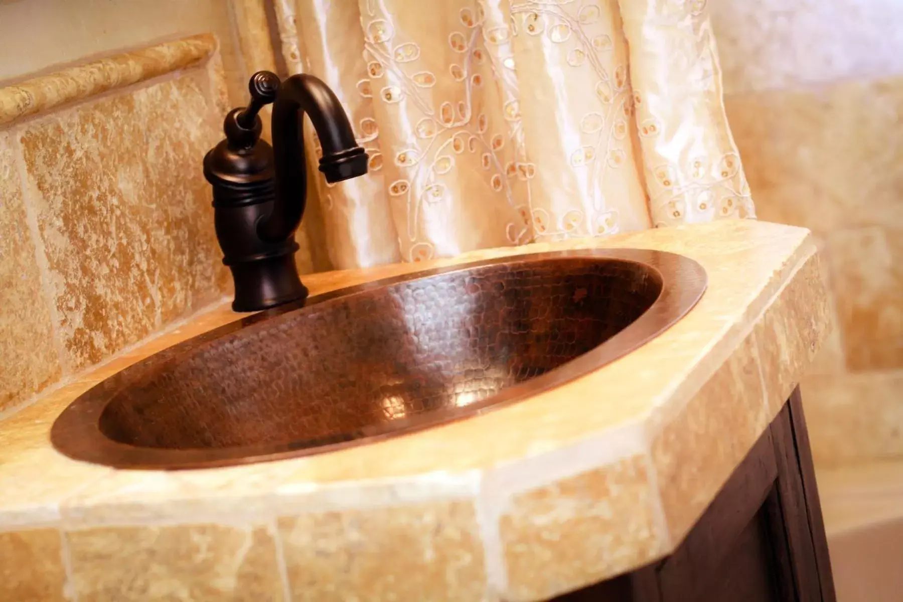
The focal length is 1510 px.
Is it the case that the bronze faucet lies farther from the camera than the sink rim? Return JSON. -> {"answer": true}
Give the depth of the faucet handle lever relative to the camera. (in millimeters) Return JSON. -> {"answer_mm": 1191}
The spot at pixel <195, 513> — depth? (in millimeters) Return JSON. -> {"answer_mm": 866}
